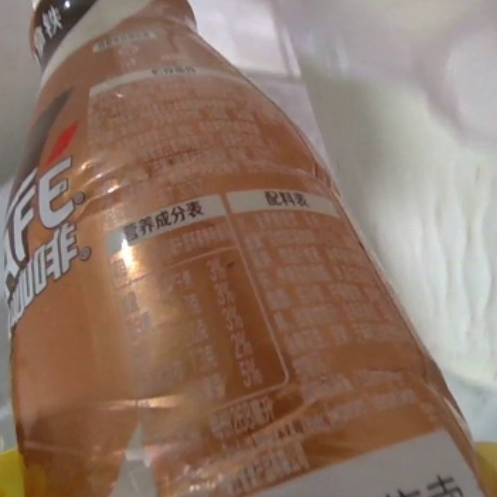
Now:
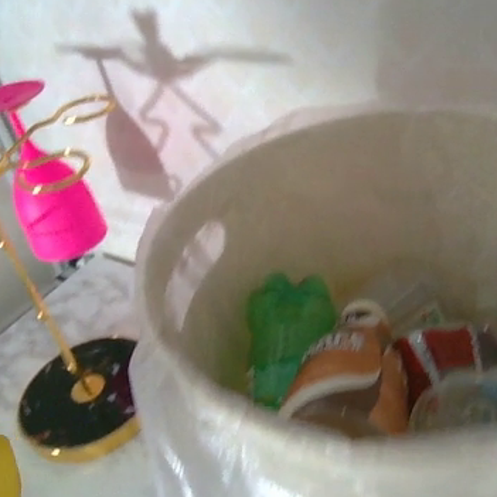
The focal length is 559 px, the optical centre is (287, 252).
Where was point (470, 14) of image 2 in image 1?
out of view
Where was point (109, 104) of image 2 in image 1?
out of view
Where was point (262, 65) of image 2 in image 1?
out of view
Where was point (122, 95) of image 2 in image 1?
out of view
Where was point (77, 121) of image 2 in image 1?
out of view
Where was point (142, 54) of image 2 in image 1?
out of view
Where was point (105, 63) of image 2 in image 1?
out of view
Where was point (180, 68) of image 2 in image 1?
out of view
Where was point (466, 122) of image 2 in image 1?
out of view
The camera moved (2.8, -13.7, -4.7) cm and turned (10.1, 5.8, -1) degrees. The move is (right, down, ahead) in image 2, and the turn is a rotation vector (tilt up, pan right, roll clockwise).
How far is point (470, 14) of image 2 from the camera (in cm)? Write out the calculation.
In image 1: out of view, so can't triangulate
Depth by eye ≈ 36.2 cm
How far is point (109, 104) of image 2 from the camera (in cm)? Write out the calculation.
In image 1: out of view, so can't triangulate
Depth by eye ≈ 61.1 cm
